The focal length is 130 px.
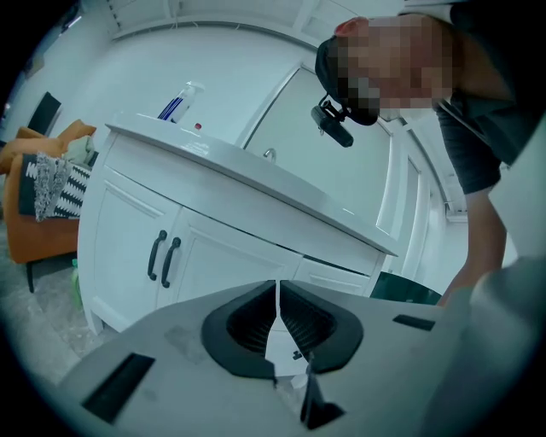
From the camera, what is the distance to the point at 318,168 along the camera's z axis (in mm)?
1048

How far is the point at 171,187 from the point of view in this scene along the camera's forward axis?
0.758ft

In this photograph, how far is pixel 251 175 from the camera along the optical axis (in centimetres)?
23.2

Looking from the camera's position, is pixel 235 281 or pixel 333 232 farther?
pixel 333 232

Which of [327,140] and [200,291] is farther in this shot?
[327,140]

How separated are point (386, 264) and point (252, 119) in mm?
1770

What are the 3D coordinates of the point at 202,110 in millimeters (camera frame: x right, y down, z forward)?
(-492, -739, 664)

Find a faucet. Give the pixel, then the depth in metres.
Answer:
(267, 154), 0.549 metres

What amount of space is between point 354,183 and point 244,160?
127.2 cm

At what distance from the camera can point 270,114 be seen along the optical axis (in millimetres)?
943

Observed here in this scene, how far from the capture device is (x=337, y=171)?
1092 mm

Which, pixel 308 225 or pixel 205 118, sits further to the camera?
pixel 205 118

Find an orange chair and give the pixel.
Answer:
(43, 237)

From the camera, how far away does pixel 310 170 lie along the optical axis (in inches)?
40.65

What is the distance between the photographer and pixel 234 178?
0.259m

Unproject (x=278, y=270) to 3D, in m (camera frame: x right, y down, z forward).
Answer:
(0.010, 0.125, 0.292)

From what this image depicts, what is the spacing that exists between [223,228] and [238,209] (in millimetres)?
51

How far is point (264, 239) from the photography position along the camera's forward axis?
0.282 meters

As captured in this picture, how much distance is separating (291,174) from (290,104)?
1.228 meters

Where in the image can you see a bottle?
(177,101)
